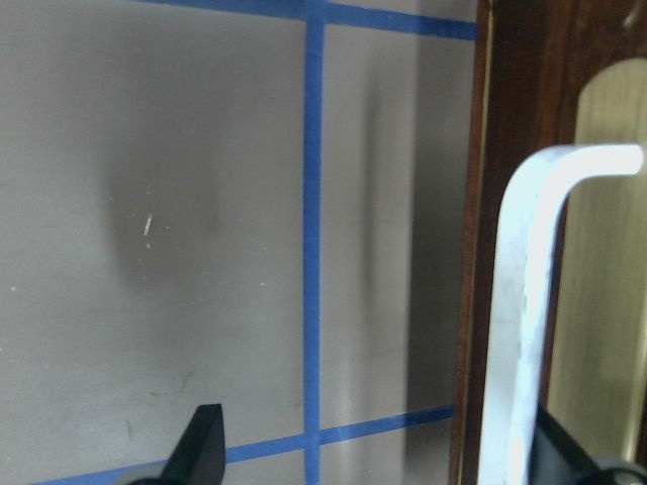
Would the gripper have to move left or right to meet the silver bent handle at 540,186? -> Right.
